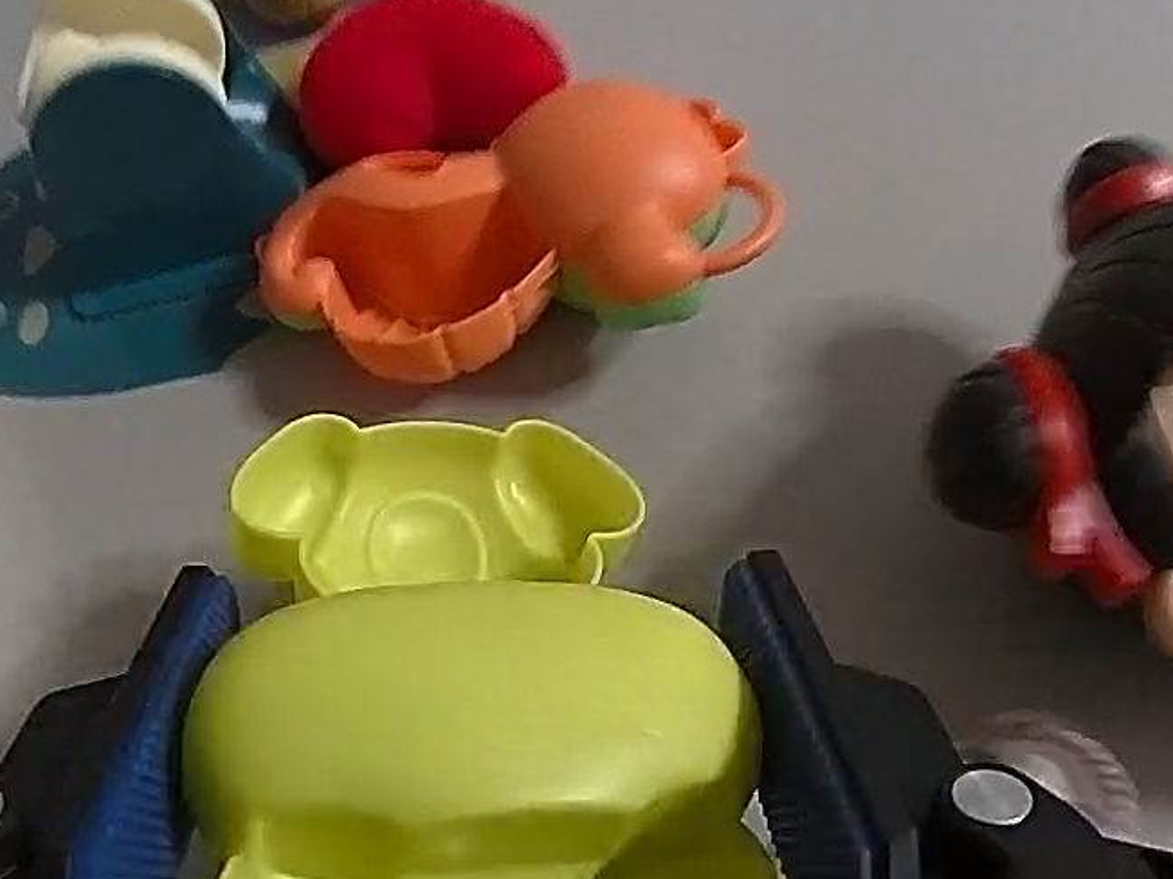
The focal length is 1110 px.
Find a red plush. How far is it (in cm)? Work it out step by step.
Position in the image: (433, 72)
Edges: (294, 84), (562, 54)
Apparent span = √((562 − 294)² + (84 − 54)²) = 270 px
Physical span ≈ 4.9 cm
Depth = focal length × physical span ÷ apparent span = 1110 × 4.9 ÷ 270 = 20.1 cm
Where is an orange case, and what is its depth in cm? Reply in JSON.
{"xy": [478, 262], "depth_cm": 17.1}
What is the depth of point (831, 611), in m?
0.144
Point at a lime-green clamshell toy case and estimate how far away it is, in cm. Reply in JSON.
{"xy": [467, 764], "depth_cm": 8.7}
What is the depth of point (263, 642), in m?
0.099
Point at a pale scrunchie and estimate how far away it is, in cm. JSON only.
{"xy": [1053, 750], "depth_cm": 11.9}
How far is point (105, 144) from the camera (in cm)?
17.4
